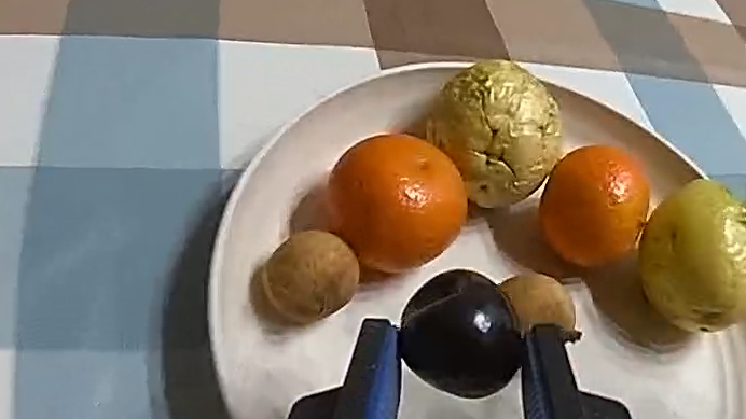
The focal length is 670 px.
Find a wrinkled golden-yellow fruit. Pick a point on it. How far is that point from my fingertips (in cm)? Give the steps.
Where the fingertips would meet: pixel (459, 343), depth: about 13.1 cm
Wrinkled golden-yellow fruit: pixel (495, 131), depth: about 20.4 cm
Forward = object depth - fingertip depth = 20.4 - 13.1 = 7.3 cm
Right of the fingertips: about 1.1 cm
Down from the fingertips: about -4.7 cm
Straight-line distance = sqrt(forward^2 + right^2 + down^2) = sqrt(7.3^2 + 1.1^2 + (-4.7)^2) = 8.8 cm
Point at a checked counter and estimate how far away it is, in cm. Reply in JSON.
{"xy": [47, 32], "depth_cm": 21.6}
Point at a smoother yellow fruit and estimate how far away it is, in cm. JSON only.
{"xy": [702, 271], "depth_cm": 20.1}
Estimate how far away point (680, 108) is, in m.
0.326
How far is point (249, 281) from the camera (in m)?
0.171
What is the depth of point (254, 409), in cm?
14.6
